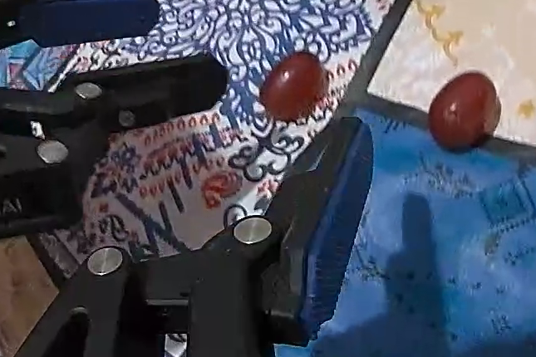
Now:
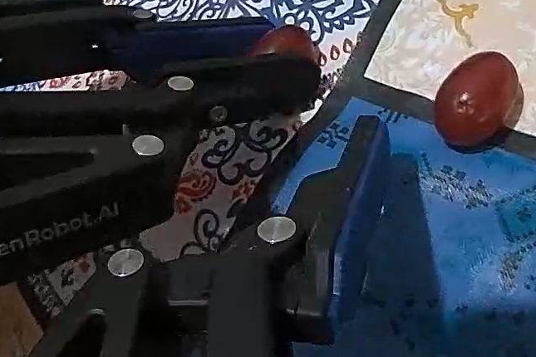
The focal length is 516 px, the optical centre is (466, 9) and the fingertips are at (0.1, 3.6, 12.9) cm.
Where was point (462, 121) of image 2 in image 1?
[451, 127]
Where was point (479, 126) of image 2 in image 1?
[465, 132]
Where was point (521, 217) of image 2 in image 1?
[500, 204]
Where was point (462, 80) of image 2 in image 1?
[451, 94]
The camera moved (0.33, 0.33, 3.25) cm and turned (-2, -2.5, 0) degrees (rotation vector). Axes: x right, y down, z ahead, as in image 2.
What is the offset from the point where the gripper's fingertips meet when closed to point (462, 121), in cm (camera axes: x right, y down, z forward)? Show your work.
In image 1: (451, 127)
Lens distortion: too large to triangulate
Depth ≈ 13.2 cm
Right of the camera = (x - centre x) * depth / focal length = (462 - 466) * 13.2 / 516 = -0.1 cm
Down from the camera = (y - centre y) * depth / focal length = (121 - 9) * 13.2 / 516 = 2.9 cm
From the fingertips = (right, down, depth) - fingertips = (-0.1, 2.9, 13.2) - (0.1, 3.6, 12.9) = (-0.2, -0.7, 0.3) cm
Would the fingertips close on that exact spot? yes
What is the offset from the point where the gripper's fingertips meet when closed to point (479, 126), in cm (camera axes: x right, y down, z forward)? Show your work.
In image 1: (465, 132)
Lens distortion: too large to triangulate
Depth ≈ 13.1 cm
Right of the camera = (x - centre x) * depth / focal length = (479 - 466) * 13.1 / 516 = 0.3 cm
Down from the camera = (y - centre y) * depth / focal length = (126 - 9) * 13.1 / 516 = 3.0 cm
From the fingertips = (right, down, depth) - fingertips = (0.3, 3.0, 13.1) - (0.1, 3.6, 12.9) = (0.2, -0.6, 0.2) cm
Would the fingertips close on that exact spot? yes
